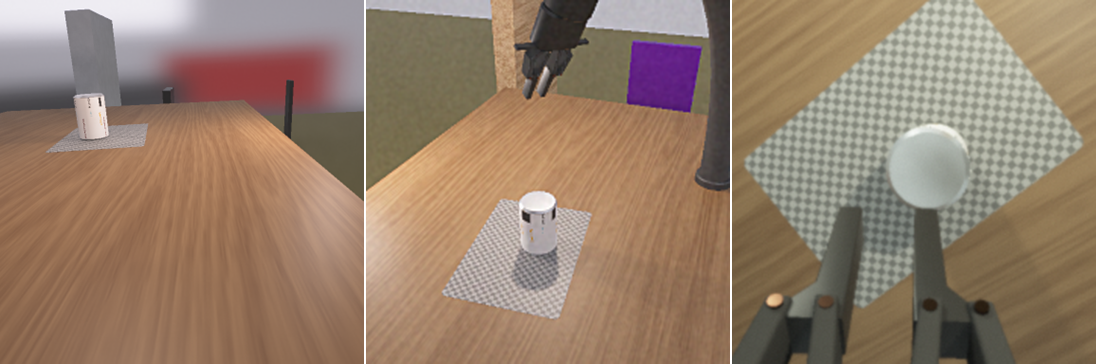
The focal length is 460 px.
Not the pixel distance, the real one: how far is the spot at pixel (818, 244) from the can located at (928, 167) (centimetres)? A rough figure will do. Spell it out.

twenty centimetres

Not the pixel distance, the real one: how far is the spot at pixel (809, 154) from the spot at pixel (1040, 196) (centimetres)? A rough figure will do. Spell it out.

twenty-six centimetres

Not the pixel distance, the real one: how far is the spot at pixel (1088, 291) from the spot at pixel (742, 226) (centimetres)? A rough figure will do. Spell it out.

forty centimetres

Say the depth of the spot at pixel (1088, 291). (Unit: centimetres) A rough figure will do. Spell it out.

fifty-one centimetres

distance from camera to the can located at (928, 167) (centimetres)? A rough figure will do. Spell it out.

forty centimetres

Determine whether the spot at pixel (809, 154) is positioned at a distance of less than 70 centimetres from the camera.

yes

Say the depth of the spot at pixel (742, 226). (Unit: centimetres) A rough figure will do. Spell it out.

fifty-four centimetres

